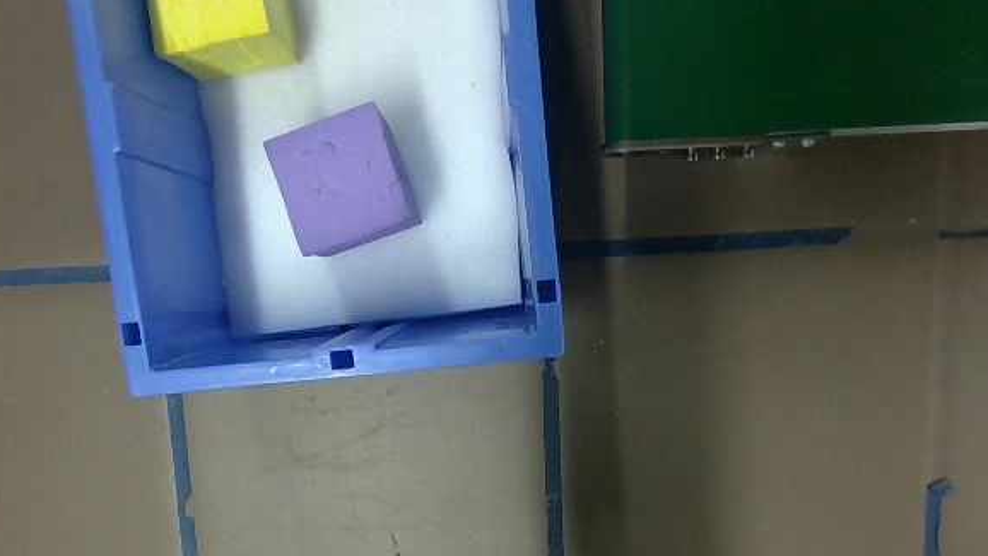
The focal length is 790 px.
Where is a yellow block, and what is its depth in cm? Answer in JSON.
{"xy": [219, 29], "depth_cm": 38.8}
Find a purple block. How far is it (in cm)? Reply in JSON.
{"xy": [337, 166], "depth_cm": 40.4}
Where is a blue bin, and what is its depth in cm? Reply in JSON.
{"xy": [147, 132], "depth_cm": 37.5}
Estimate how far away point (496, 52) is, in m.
0.43
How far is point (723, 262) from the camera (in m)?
0.47
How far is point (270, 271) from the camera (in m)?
0.45
